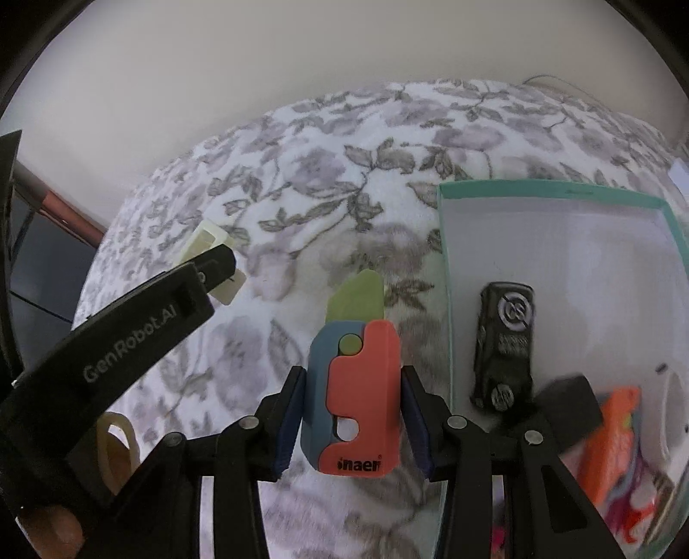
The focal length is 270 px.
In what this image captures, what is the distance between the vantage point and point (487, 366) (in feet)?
0.37

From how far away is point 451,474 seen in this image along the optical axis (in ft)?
0.20

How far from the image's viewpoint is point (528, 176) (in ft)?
0.53

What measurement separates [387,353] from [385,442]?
0.04 metres

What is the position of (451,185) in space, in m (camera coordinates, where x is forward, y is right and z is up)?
(0.150, 0.066, 0.076)

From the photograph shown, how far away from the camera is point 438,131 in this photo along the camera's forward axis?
210 mm

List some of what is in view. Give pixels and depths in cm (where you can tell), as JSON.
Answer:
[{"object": "orange toy", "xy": [611, 447]}, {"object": "dark block", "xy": [568, 404]}, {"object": "teal-rimmed white box", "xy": [555, 193], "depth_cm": 13.4}, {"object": "red-and-blue plastic toy knife", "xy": [353, 395], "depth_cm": 10.5}, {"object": "floral bedspread", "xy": [301, 181], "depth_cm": 24.2}]

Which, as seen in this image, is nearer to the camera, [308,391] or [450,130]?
[308,391]

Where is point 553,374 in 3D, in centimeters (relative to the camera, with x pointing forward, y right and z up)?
(11.7, 12.0, -4.2)

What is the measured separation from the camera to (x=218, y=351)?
0.663 feet

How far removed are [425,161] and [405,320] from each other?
0.14 metres

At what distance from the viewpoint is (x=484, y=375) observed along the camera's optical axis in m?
0.12

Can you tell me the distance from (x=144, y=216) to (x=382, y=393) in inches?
21.74

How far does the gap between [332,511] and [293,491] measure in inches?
1.18

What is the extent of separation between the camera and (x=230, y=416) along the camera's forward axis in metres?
0.18

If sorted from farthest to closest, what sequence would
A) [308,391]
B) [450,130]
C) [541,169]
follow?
[450,130], [541,169], [308,391]

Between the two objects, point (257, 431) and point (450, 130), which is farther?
point (450, 130)

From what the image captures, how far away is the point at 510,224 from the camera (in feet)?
0.51
